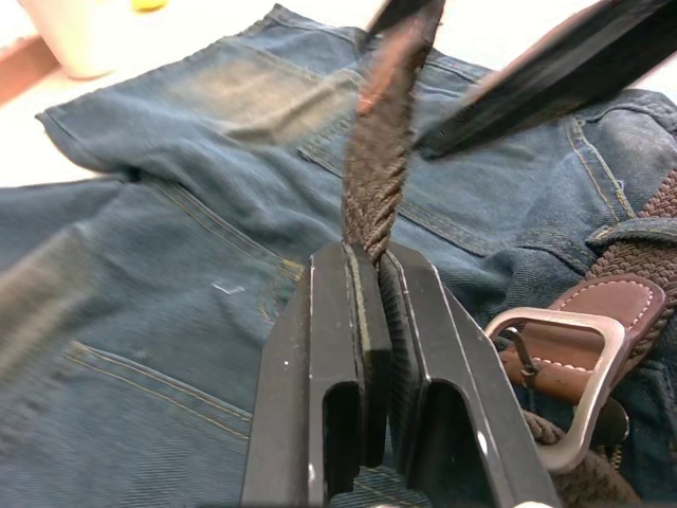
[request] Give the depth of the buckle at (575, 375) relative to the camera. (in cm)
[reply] About 12 centimetres.
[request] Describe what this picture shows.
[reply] A dark gripper holds part of a brown braided belt above a pair of blue denim bottoms, with more of the belt and its metal buckle lying at the right.
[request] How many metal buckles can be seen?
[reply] There is one metal buckle in view.
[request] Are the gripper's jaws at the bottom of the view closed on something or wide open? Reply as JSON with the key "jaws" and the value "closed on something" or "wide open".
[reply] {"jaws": "closed on something"}
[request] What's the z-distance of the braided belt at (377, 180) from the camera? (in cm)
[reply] About 9 centimetres.
